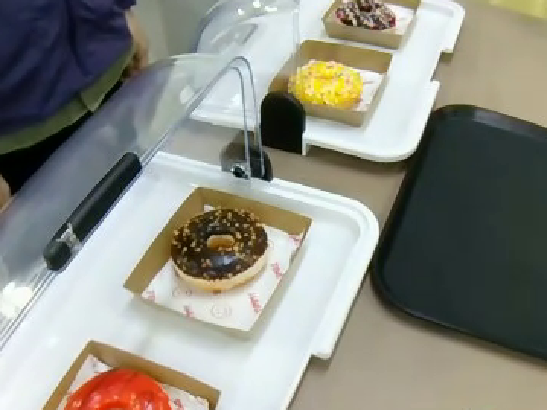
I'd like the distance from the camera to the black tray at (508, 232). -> 55.3cm
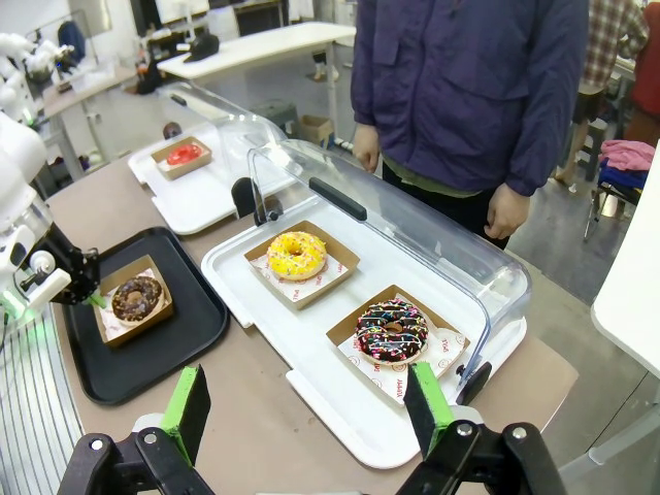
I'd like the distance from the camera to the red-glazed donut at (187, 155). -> 87.3cm
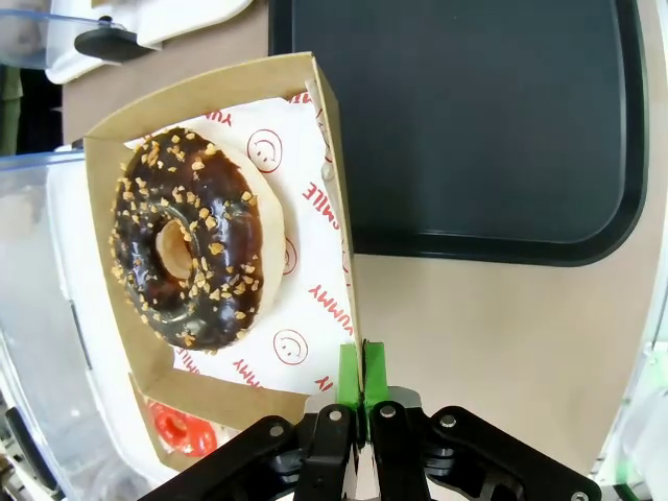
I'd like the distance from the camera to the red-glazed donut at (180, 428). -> 35.1cm
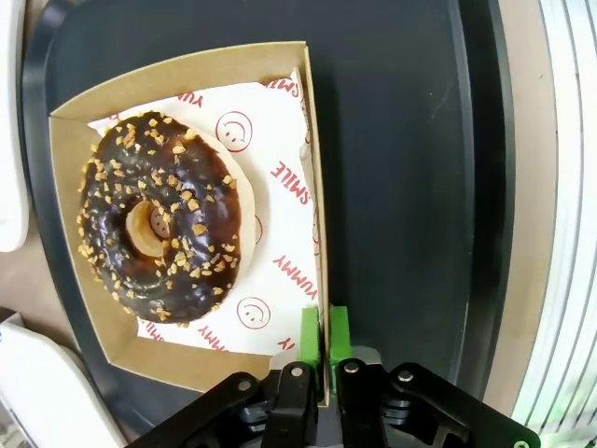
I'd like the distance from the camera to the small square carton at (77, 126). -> 13.9cm
